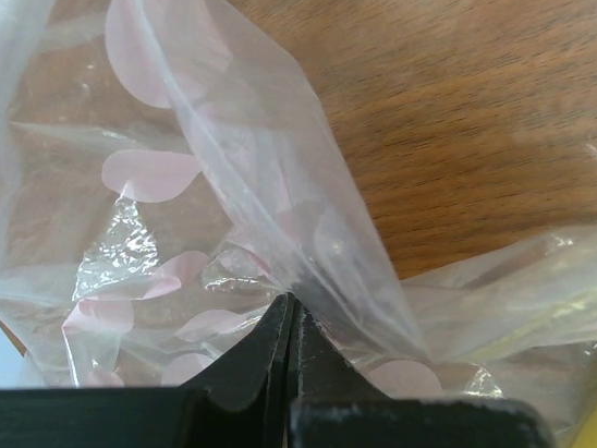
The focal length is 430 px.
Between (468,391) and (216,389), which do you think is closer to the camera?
(216,389)

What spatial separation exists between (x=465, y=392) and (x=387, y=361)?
28mm

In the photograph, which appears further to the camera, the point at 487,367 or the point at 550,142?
the point at 487,367

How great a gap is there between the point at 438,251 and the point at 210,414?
0.096 meters

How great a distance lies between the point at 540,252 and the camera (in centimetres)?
10.8

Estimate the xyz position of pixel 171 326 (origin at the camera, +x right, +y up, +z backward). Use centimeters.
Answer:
(-5.1, -4.1, -17.2)

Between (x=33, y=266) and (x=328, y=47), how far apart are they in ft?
0.559

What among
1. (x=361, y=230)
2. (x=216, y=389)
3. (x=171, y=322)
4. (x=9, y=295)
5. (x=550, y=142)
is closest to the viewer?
(x=216, y=389)

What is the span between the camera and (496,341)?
4.78 inches

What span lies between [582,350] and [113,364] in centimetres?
18.7

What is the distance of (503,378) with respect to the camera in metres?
0.127

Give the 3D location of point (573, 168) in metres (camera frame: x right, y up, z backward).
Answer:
(0.065, 0.013, -0.097)

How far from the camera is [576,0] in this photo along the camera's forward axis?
0.273 ft

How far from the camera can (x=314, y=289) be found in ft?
0.436

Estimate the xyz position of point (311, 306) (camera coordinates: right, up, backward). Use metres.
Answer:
(0.004, -0.027, -0.136)

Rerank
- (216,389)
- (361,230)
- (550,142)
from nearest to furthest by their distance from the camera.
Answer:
(216,389)
(550,142)
(361,230)

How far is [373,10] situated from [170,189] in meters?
0.087

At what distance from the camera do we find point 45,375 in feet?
0.774

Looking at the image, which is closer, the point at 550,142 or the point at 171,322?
the point at 550,142

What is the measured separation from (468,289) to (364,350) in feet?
0.127

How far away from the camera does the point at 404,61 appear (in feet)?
0.332

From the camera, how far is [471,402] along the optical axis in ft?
0.112

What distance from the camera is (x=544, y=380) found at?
12.2cm
